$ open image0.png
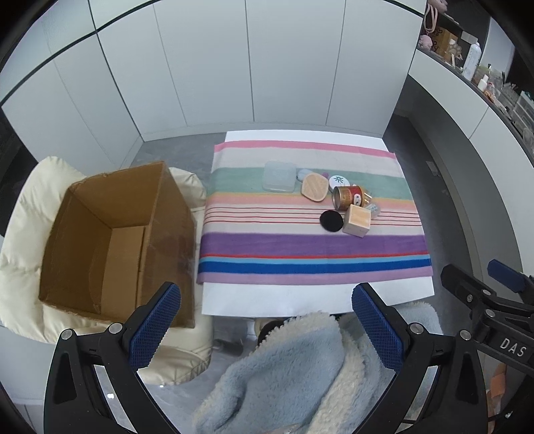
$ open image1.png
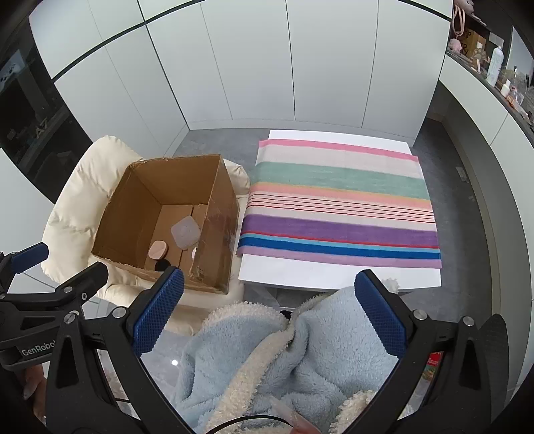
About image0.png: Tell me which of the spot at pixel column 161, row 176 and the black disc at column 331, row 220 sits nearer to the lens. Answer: spot at pixel column 161, row 176
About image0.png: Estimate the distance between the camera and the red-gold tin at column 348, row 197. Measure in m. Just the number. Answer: 0.430
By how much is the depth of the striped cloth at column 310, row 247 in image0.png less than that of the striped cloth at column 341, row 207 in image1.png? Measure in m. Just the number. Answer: 0.105
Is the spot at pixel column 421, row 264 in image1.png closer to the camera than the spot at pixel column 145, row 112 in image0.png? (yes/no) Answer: yes
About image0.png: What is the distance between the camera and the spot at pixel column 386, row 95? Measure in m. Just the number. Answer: 0.901
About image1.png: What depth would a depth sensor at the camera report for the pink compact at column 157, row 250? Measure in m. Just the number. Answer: 0.546
